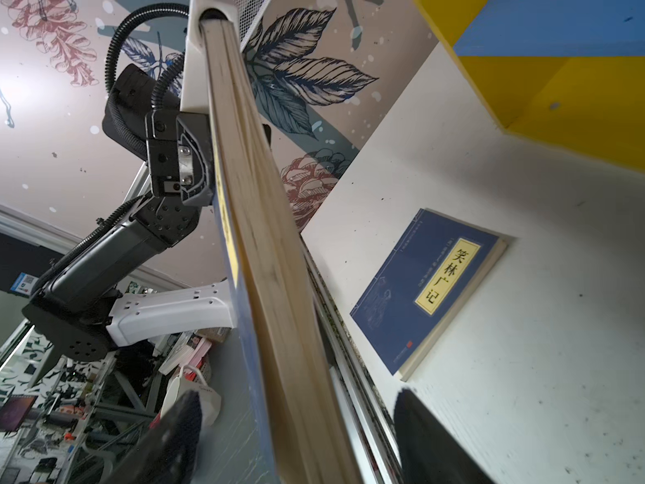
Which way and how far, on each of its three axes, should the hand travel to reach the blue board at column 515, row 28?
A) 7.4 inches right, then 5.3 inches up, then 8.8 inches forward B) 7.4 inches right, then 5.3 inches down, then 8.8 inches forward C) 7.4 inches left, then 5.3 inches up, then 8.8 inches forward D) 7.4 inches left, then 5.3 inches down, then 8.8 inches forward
A
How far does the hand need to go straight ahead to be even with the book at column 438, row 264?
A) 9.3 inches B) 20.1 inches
A
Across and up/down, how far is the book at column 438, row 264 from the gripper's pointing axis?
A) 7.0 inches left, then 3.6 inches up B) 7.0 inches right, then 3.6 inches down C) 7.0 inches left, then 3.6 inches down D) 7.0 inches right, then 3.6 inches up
B
